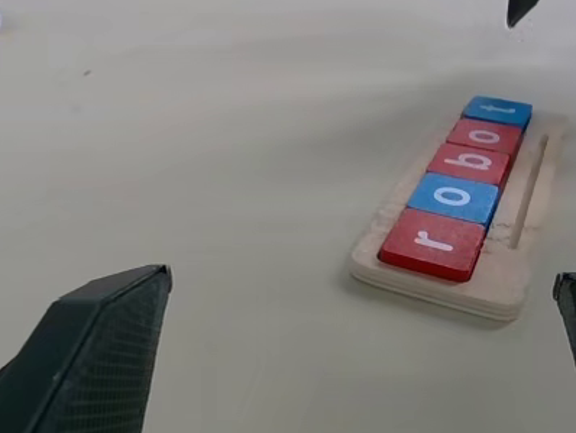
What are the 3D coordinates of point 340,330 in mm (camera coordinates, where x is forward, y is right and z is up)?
(195, 18, -40)

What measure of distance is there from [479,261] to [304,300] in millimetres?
67

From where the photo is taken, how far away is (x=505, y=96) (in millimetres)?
342

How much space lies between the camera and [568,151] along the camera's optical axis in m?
0.280

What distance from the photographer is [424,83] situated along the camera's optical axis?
363 millimetres

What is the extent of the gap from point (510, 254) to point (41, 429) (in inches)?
7.40

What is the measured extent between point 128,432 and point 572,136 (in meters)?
0.283

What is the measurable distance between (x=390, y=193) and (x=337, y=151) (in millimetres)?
47

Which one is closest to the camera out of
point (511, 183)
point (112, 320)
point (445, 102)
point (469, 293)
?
point (112, 320)

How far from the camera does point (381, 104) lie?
13.49 inches

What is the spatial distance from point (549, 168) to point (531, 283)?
81mm

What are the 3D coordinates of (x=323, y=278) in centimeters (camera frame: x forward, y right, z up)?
(21.8, 1.4, -2.4)

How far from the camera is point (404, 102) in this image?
1.130 feet

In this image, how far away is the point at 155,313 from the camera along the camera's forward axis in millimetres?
96

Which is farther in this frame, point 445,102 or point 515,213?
point 445,102

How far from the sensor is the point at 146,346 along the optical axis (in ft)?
0.294

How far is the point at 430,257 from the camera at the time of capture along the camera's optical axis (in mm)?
202

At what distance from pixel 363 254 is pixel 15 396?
162 mm

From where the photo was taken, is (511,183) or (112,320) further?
(511,183)

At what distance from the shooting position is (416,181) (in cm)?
25.7

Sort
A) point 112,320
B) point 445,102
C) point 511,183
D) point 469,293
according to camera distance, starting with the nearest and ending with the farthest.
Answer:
point 112,320, point 469,293, point 511,183, point 445,102

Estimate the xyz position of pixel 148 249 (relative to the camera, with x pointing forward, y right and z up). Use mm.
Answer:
(235, -57, -14)

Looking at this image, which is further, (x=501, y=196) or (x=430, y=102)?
(x=430, y=102)
